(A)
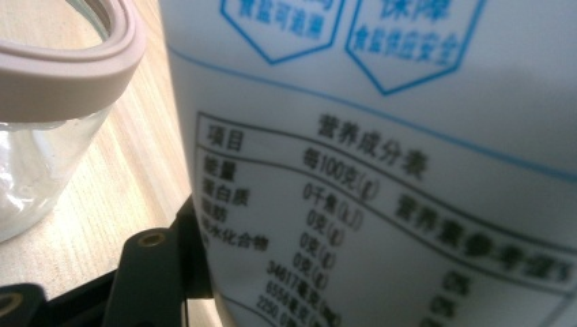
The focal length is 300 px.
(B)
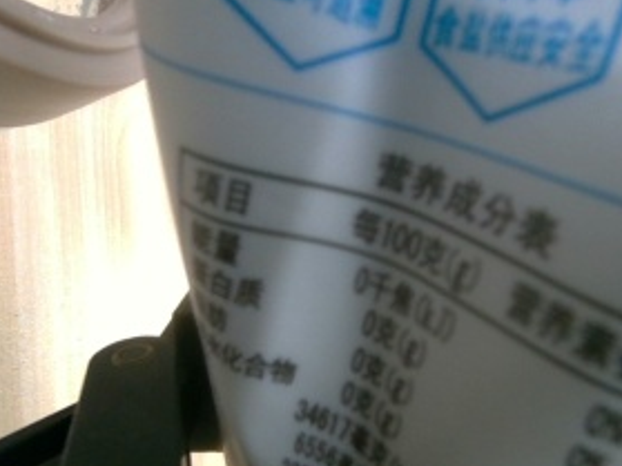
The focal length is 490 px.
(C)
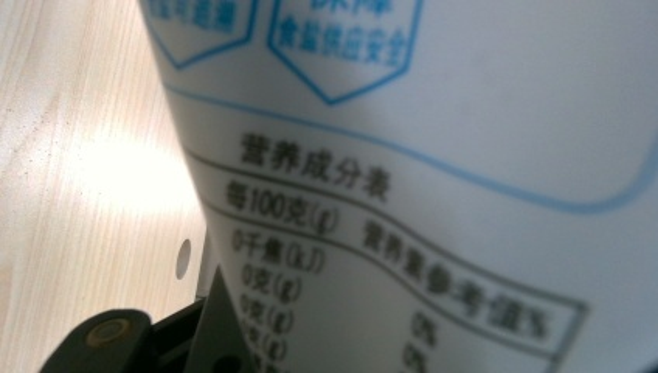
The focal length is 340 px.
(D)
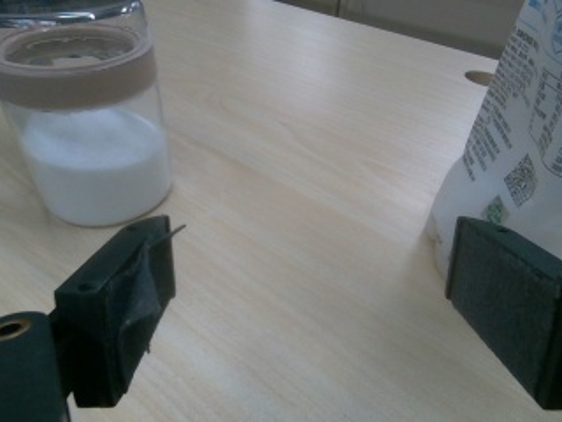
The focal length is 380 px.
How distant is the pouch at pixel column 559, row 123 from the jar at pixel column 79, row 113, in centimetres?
approx. 19.7 centimetres
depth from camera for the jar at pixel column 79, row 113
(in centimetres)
approx. 17.5 centimetres
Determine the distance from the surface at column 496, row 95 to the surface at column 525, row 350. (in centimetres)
approx. 16.2 centimetres
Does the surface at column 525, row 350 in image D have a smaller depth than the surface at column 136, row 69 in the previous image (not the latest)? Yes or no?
yes
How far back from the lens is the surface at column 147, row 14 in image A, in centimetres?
approx. 25.6 centimetres
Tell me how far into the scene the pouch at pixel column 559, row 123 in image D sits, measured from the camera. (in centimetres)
approx. 13.7 centimetres
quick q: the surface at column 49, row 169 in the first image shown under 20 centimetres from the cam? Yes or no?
yes
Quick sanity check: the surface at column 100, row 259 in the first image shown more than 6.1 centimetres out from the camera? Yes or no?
yes
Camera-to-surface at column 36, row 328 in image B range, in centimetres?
approx. 14.7 centimetres
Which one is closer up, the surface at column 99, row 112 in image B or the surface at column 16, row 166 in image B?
the surface at column 16, row 166 in image B
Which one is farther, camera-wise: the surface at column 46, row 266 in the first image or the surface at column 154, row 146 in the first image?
the surface at column 154, row 146 in the first image
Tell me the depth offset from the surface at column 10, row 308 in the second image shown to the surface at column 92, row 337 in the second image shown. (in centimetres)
approx. 2.5 centimetres
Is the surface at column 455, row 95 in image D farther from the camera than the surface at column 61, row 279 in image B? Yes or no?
yes
